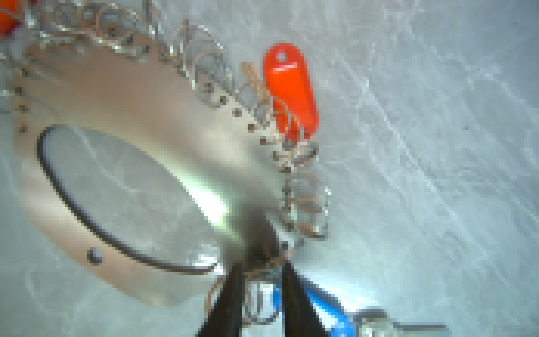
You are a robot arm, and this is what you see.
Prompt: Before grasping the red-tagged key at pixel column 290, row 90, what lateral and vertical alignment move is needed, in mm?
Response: right: 16 mm, up: 76 mm

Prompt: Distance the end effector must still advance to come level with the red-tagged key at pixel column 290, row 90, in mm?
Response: 44 mm

